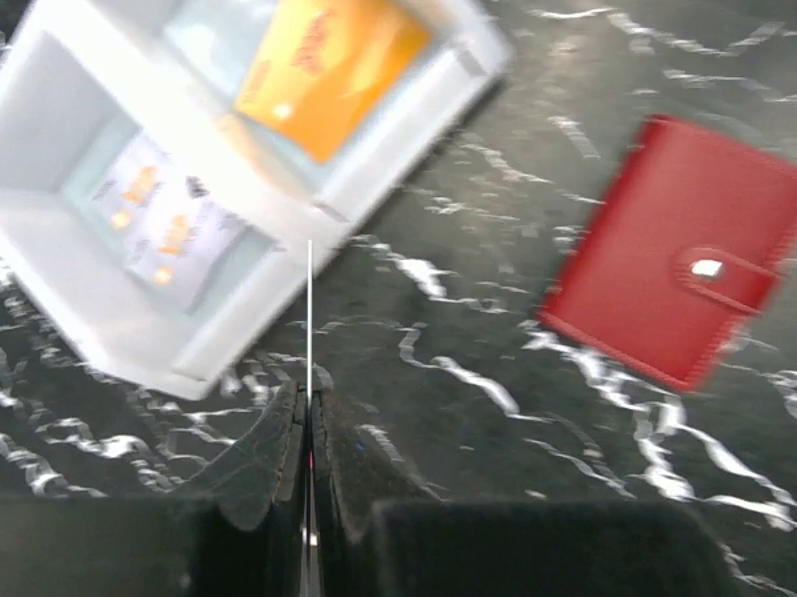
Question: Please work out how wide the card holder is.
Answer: Close to 3 inches.

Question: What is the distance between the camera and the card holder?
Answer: 10 inches.

